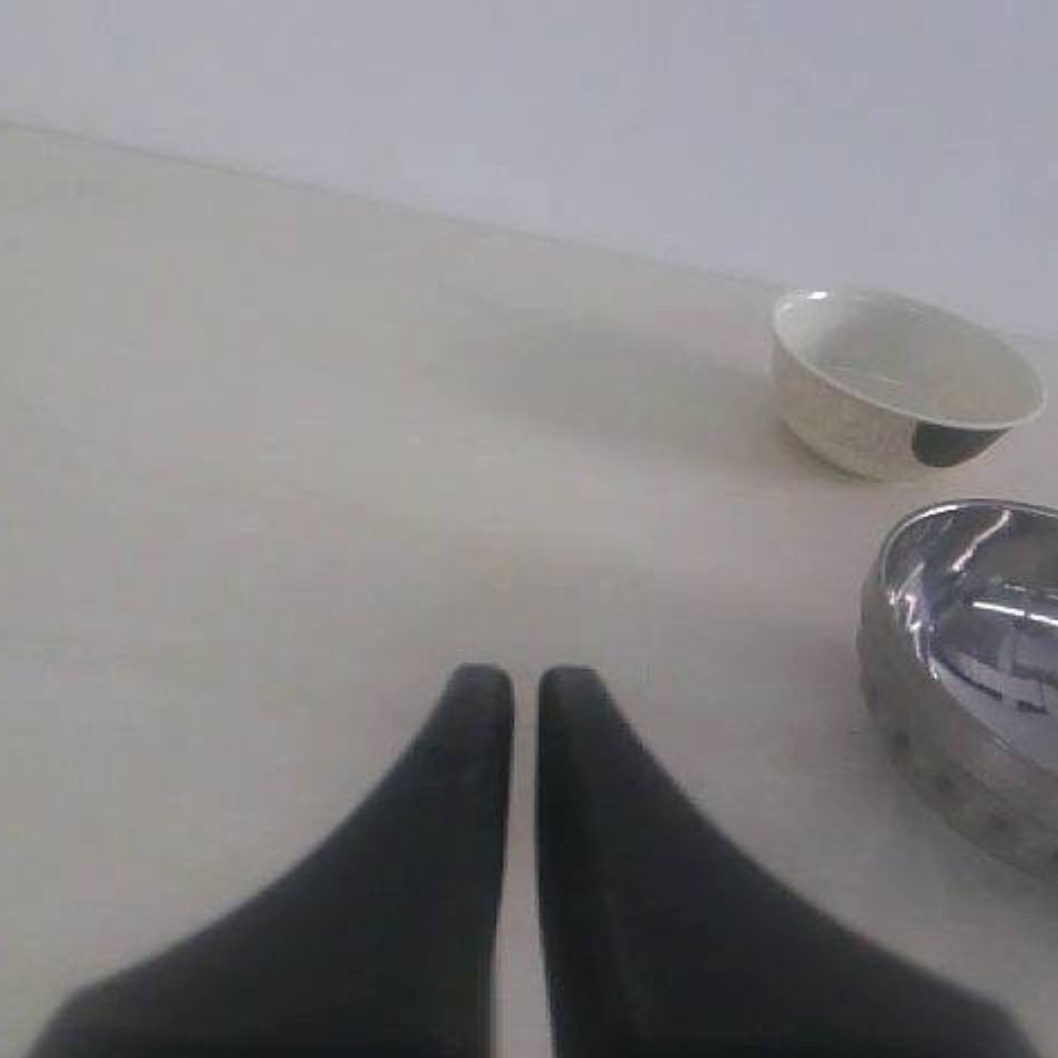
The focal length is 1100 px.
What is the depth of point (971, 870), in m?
0.328
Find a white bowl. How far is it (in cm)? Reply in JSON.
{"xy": [917, 380], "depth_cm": 53.9}
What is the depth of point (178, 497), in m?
0.410
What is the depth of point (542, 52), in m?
0.604
